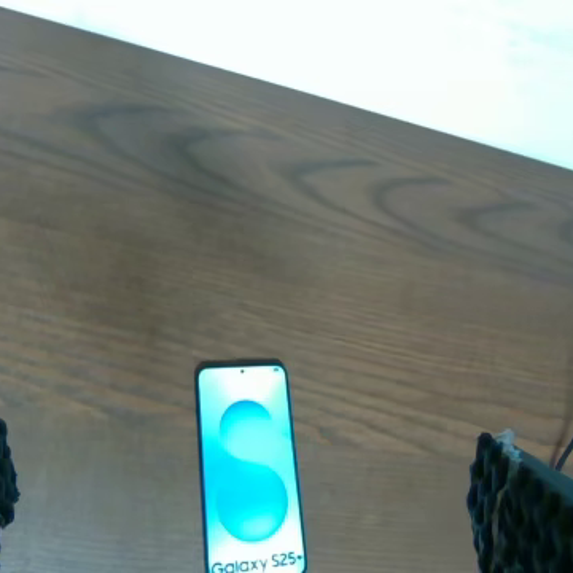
From the tips of the fingers, how far forward along the approach axis is the phone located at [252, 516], in inches? Answer: 7.7
What translation, sideways and vertical only, points the jaws at the phone, in inches? Count right and up as positive. Answer: 0.1, -9.7
